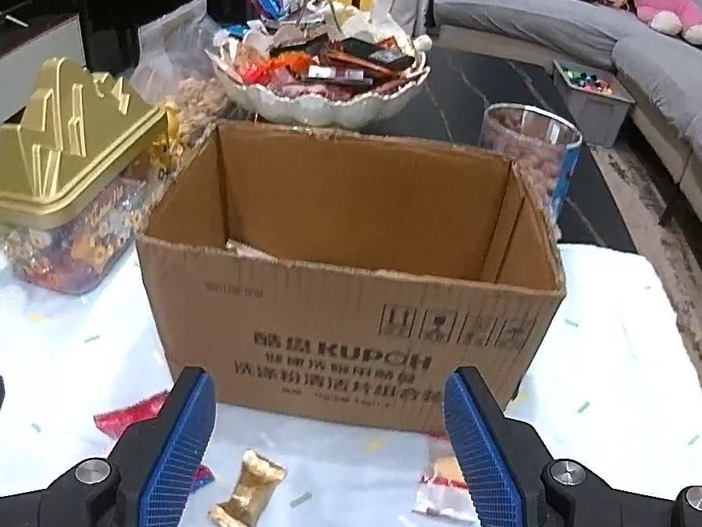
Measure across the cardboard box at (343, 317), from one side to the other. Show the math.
Actual span ~ 20.1 cm
Edges: (330, 419), (369, 137)
Span in pixels = sqrt((369 - 330)**2 + (419 - 137)**2) = 285 px
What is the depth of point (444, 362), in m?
0.27
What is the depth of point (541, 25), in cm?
163.4
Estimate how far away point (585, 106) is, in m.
1.52
